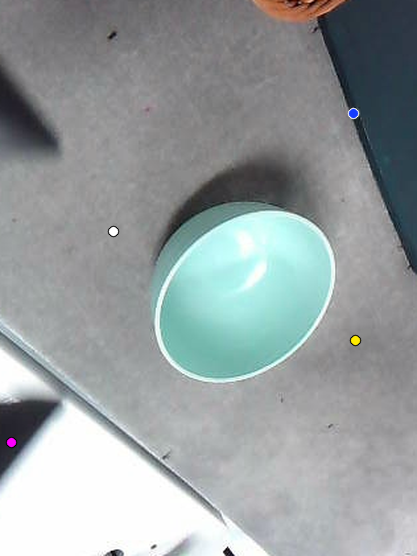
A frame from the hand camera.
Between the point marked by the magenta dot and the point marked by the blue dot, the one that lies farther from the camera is the point marked by the blue dot.
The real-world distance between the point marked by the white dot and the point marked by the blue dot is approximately 171 mm.
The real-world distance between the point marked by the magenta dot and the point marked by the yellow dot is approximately 438 mm.
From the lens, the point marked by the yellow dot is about 504 mm away.
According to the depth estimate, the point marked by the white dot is 365 mm from the camera.
